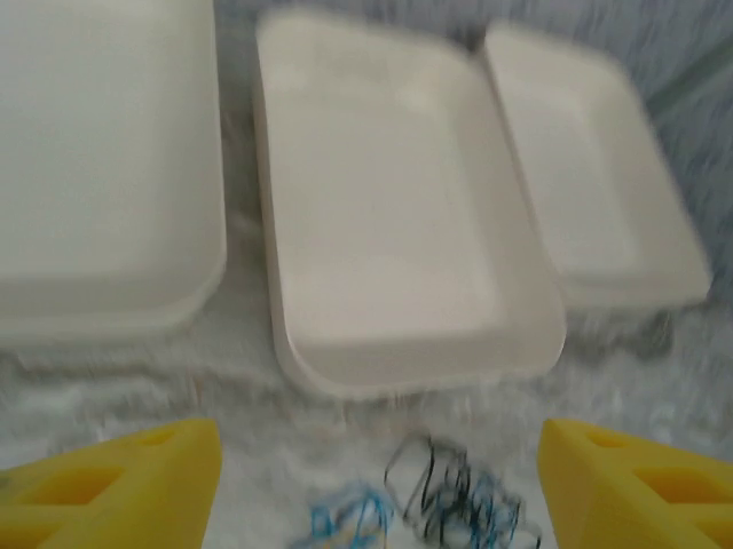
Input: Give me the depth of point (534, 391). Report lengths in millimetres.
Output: 456
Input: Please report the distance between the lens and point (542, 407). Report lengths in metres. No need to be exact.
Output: 0.45
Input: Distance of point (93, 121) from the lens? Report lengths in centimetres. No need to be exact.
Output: 38
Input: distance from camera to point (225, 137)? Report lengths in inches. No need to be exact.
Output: 17
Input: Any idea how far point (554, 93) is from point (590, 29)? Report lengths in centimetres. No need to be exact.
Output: 9
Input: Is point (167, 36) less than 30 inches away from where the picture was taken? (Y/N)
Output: Y.
